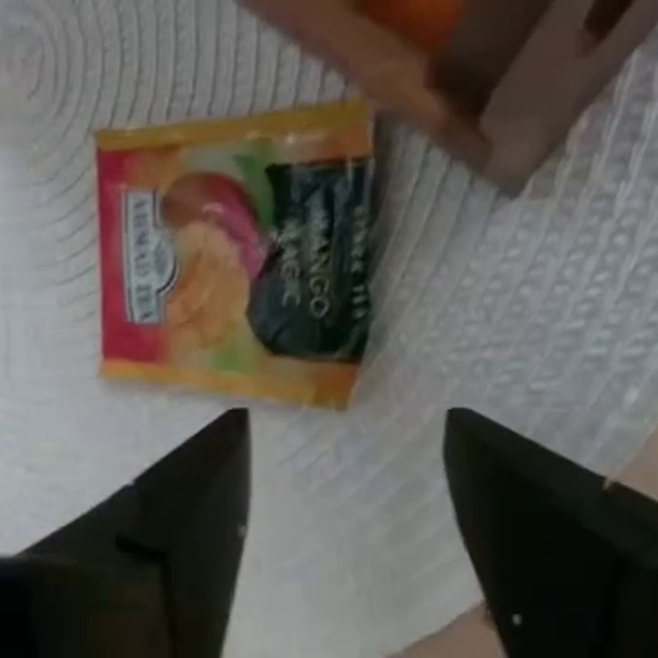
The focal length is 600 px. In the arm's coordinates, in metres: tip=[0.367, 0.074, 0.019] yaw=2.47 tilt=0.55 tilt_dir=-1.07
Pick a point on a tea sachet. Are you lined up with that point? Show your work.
Tea sachet: pixel (236, 258)
Where the gripper would land: (405, 402)
Offset right in the image ≈ -0.040 m
Offset up in the image ≈ 0.031 m
Image right, in the arm's axes = (cos(yaw), sin(yaw)) = (cos(2.47), sin(2.47)) = (-0.783, 0.622)
Image up, in the arm's axes = (-sin(yaw), cos(yaw)) = (-0.622, -0.783)
Move = offset right × image right + offset up × image up = -0.040 × (-0.783, 0.622) + 0.031 × (-0.622, -0.783) = (0.012, -0.049) m
New position = tip + move = (0.367, 0.074) + (0.012, -0.049) = (0.379, 0.025) m
Length of the move = √(0.012² + (-0.049)²) = 0.050 m
Lined up (within 0.02 m)? 0.050 ≥ 0.02, so no
